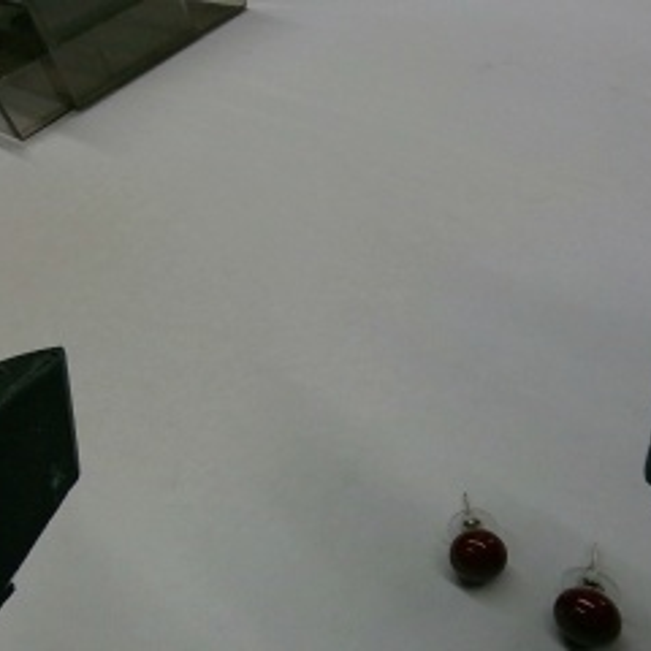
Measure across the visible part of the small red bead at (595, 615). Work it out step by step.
Actual size ≈ 1.2 cm
Endpoints: (554, 615), (619, 615)
Size in the image = 619 - 554 = 65 px
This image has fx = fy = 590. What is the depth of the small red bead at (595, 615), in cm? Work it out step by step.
Depth = focal length · actual size / size in the image = 590 · 1.2 / 65 = 10.9 cm
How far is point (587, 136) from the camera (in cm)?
21.8
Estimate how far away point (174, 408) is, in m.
0.170
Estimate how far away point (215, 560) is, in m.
0.137
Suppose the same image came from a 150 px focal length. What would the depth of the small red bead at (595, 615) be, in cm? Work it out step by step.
Depth = focal length · actual size / size in the image = 150 · 1.2 / 65 = 2.8 cm
